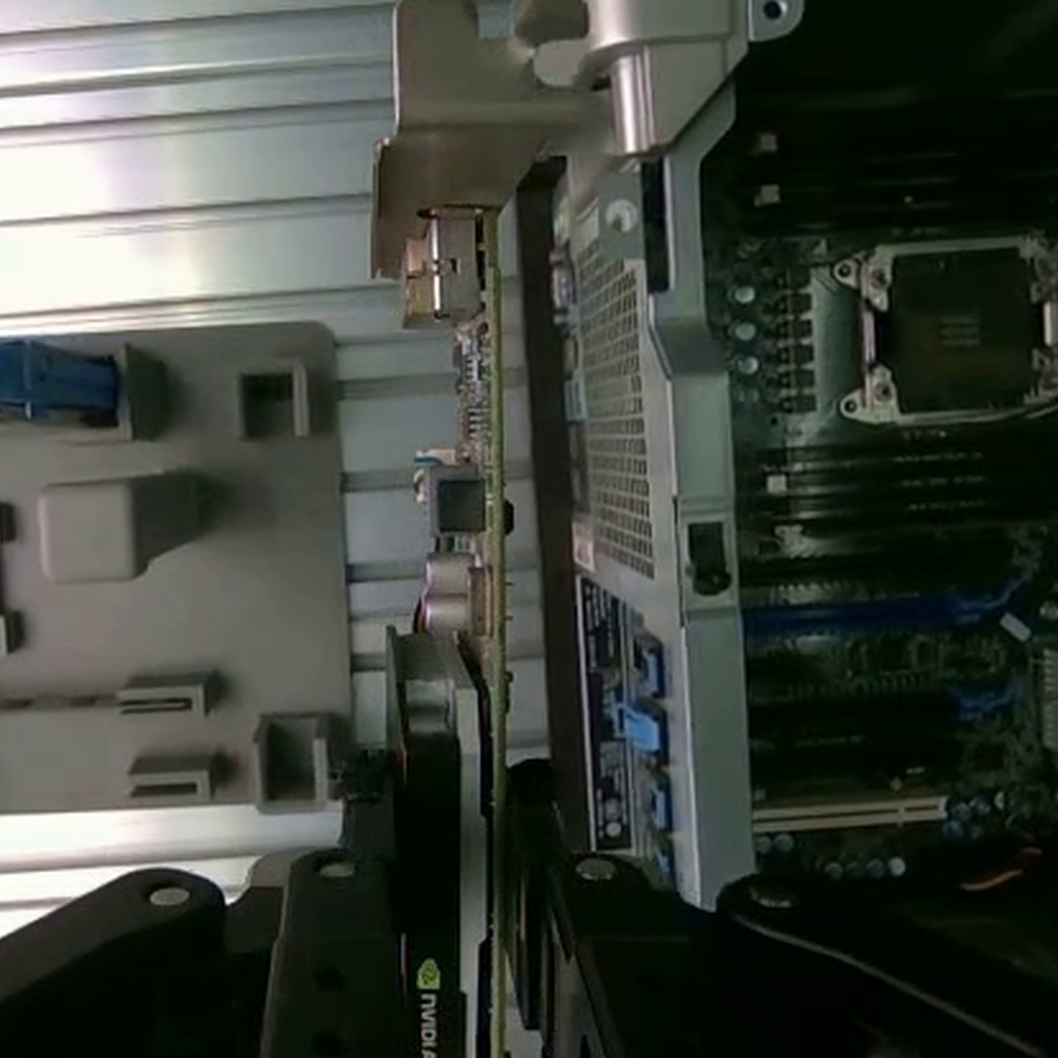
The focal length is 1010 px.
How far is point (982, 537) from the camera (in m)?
0.419
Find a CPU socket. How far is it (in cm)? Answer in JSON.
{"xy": [959, 315], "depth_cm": 41.3}
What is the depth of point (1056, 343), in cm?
40.8
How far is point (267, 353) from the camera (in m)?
0.430
